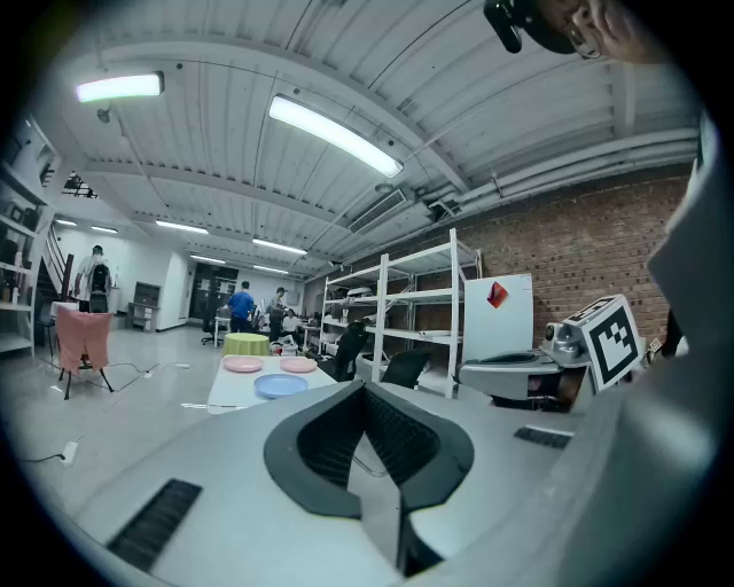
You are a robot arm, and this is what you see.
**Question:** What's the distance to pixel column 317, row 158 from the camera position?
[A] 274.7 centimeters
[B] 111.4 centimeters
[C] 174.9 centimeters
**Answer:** [C]

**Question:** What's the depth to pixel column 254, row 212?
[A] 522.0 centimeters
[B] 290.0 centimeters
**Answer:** [B]

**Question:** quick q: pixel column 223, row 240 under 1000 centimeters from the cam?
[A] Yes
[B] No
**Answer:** [A]

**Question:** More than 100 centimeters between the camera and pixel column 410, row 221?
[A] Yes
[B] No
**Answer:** [A]

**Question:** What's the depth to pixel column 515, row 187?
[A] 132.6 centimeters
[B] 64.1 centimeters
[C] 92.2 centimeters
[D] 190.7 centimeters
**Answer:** [A]

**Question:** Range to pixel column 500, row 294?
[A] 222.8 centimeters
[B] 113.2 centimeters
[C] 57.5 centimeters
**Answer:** [B]

